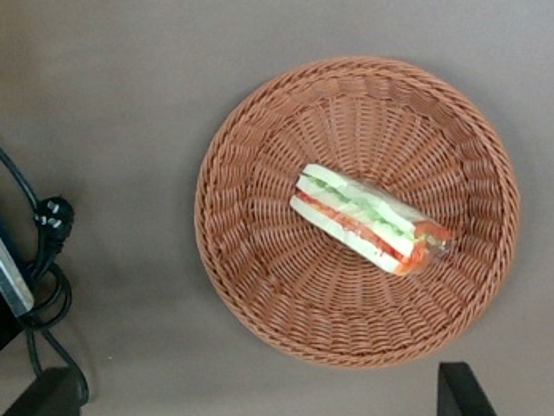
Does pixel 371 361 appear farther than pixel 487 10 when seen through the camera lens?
Yes

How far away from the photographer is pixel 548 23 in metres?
0.541

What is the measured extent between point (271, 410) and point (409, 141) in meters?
0.330

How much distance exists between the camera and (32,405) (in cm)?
13.3

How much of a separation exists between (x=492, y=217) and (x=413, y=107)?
0.412 feet

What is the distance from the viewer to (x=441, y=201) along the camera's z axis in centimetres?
58.6

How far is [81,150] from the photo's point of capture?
0.627 m

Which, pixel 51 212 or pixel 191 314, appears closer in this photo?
pixel 51 212

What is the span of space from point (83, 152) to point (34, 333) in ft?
0.673

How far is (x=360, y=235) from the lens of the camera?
51.1 cm

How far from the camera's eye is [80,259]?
0.661 meters

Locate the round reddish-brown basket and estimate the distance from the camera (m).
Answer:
[257,273], 0.616 m

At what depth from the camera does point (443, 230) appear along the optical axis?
552mm

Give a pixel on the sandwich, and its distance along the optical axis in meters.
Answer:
[370, 222], 0.505 meters

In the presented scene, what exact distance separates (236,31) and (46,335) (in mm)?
374

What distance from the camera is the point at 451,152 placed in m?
0.570

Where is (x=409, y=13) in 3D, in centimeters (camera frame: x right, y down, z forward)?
(12.3, -18.0, 55.3)

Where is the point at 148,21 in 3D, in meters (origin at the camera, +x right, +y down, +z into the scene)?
(-0.120, -0.176, 0.584)
